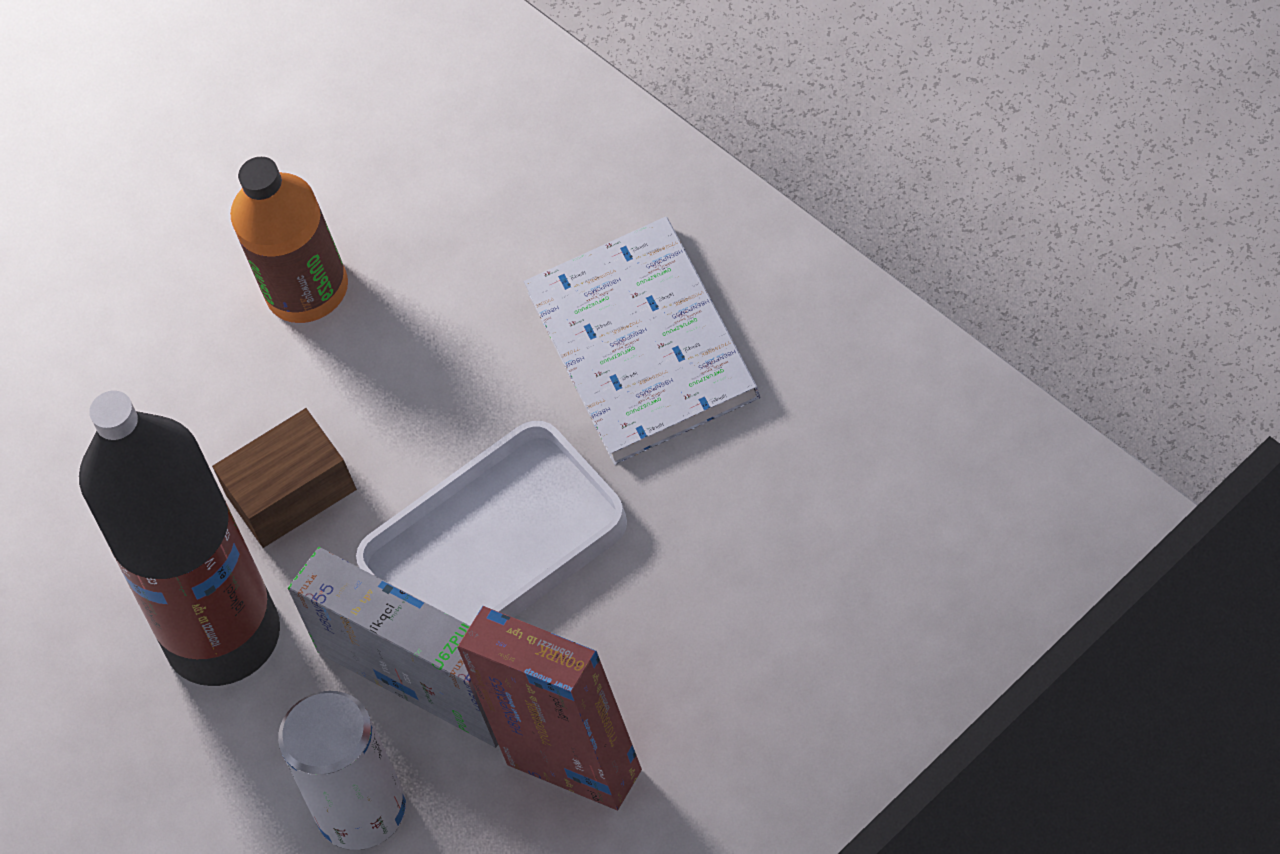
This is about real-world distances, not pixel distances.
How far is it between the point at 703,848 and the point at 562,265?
50.4cm

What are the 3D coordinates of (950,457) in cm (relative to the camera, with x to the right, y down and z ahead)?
(22.5, 2.2, 399.4)

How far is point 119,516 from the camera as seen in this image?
3.81m

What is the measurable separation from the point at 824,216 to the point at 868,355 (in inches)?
36.29

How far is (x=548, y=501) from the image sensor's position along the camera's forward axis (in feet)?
13.23

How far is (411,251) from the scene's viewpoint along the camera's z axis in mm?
4178

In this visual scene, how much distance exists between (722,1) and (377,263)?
39.84 inches

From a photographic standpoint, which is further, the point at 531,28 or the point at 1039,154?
the point at 1039,154

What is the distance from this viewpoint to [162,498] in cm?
380.6

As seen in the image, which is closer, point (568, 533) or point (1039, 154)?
point (568, 533)

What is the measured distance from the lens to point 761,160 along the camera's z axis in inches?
197.25

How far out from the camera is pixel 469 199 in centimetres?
419.4

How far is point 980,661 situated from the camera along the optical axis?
153.53 inches

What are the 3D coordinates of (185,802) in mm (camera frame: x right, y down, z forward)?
(-326, 270, 3958)

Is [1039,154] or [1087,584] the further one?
[1039,154]

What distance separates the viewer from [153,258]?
421.9 cm

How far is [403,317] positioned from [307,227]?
0.12 m
